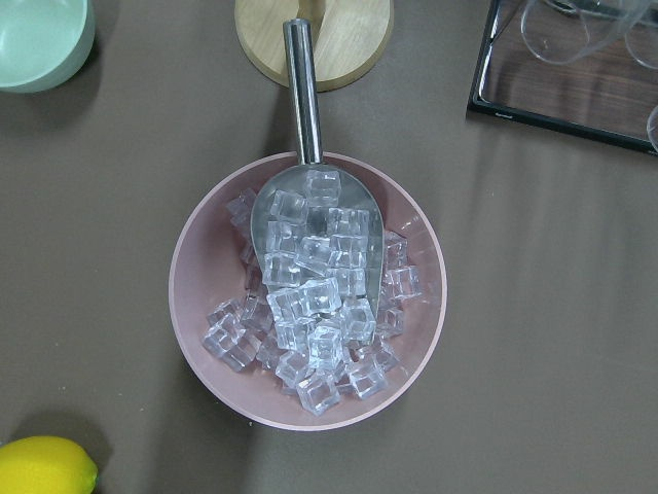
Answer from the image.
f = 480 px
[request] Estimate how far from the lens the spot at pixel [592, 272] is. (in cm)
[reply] About 43 centimeters.
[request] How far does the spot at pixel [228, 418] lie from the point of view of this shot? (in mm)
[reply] Its depth is about 420 millimeters.
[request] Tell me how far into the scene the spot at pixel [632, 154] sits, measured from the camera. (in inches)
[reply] Its depth is about 17 inches.
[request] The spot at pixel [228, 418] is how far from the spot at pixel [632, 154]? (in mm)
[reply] Around 441 millimeters, point to point.
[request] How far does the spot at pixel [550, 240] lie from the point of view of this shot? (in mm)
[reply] About 434 millimeters from the camera.
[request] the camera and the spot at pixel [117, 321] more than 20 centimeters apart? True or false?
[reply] true
